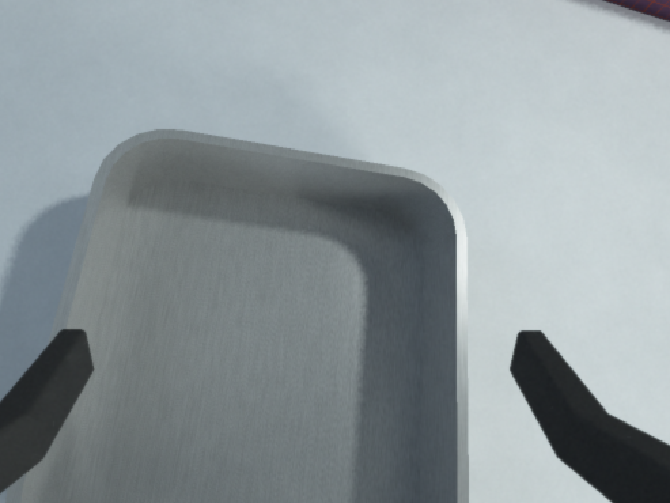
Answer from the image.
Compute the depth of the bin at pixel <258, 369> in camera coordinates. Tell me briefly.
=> From the viewpoint of this photo, the bin at pixel <258, 369> is 38.4 cm away.
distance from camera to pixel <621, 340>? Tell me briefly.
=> Pixel <621, 340> has a depth from the camera of 45.8 cm.
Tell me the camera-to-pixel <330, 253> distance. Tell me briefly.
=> In camera coordinates, pixel <330, 253> has a depth of 42.6 cm.
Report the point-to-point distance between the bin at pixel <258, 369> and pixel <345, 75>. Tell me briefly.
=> The segment joining the bin at pixel <258, 369> and pixel <345, 75> has a length of 28.8 cm.
